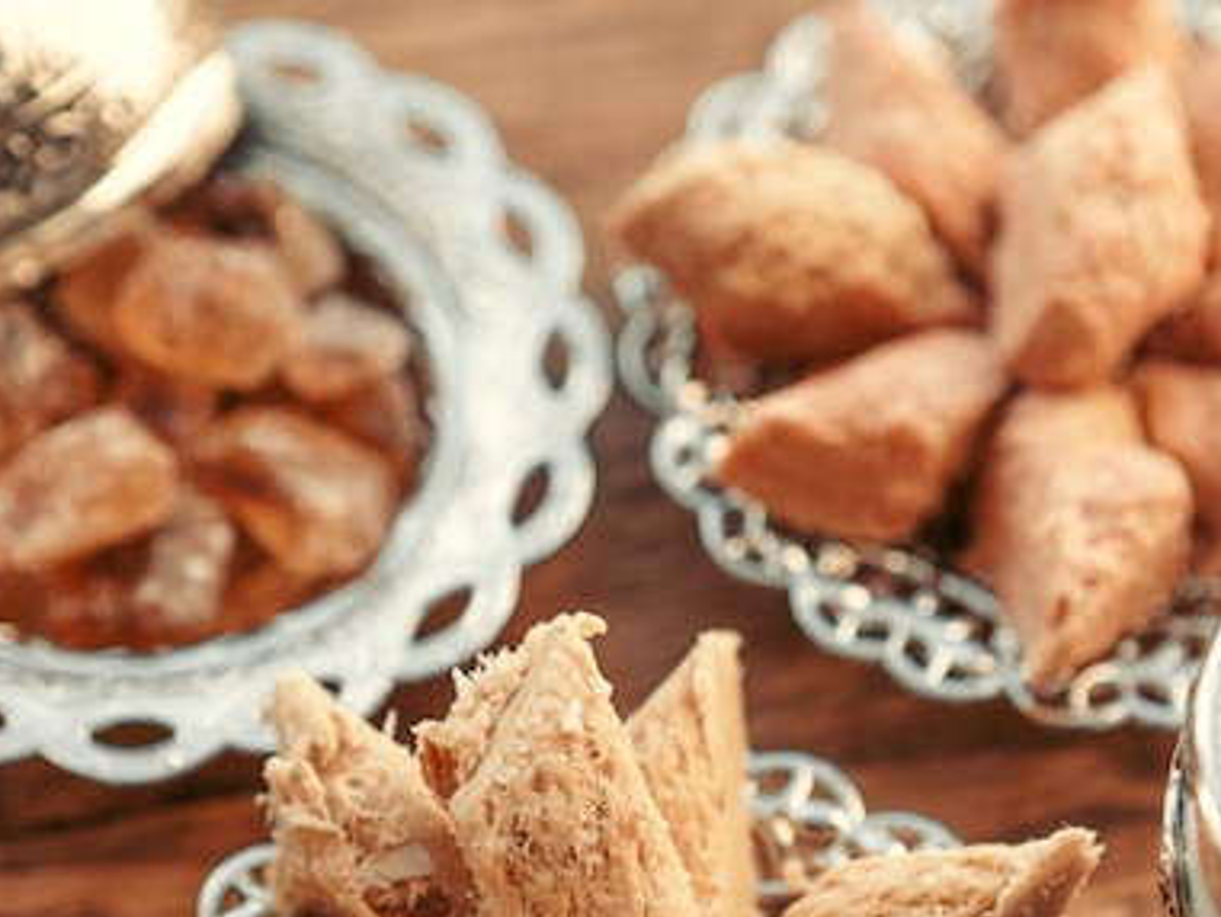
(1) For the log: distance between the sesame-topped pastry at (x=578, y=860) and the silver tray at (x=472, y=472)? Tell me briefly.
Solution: Best guess: 114 millimetres.
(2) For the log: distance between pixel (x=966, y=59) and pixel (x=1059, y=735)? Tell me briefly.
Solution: Best guess: 113 millimetres.
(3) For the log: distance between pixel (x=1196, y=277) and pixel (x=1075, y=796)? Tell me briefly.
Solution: Best guess: 76 millimetres.
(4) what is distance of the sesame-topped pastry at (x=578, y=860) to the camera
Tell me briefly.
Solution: 421 millimetres, roughly.
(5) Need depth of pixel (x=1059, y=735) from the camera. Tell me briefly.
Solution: 507 millimetres, roughly.
